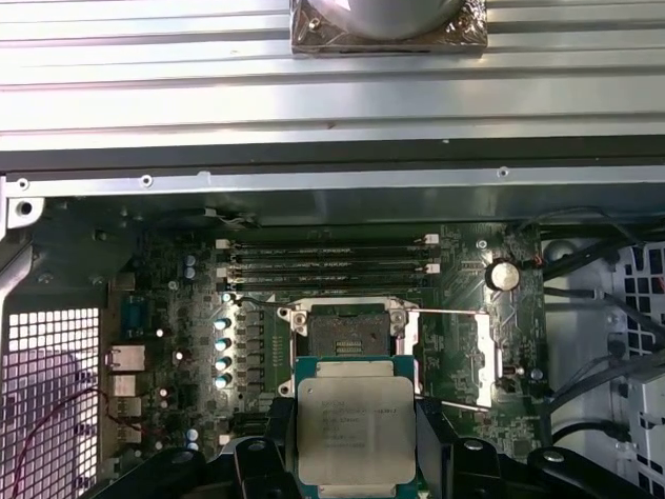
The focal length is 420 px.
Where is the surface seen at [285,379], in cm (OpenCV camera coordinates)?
(-3.4, 9.4, 30.0)

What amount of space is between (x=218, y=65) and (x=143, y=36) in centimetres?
6.9

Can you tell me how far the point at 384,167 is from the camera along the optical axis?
16.2 cm

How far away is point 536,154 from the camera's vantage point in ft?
0.526

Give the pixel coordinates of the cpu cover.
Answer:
(458,356)

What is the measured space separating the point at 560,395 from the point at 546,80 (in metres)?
0.244

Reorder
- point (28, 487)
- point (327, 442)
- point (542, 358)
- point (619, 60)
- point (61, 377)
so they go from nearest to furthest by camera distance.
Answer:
point (327, 442) < point (28, 487) < point (61, 377) < point (542, 358) < point (619, 60)

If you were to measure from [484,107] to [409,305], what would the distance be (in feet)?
0.565

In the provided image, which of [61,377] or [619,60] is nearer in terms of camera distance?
[61,377]

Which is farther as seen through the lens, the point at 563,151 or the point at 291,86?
the point at 291,86

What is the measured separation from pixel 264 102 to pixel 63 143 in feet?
0.555

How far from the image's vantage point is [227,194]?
0.550ft

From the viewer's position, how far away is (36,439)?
0.211m

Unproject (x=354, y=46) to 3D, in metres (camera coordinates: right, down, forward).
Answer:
(0.017, -0.163, 0.336)

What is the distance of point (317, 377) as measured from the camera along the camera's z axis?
0.155 metres

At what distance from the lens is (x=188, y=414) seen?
0.299 meters

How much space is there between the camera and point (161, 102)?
34.1 cm

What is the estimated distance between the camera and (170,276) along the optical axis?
30.9 cm
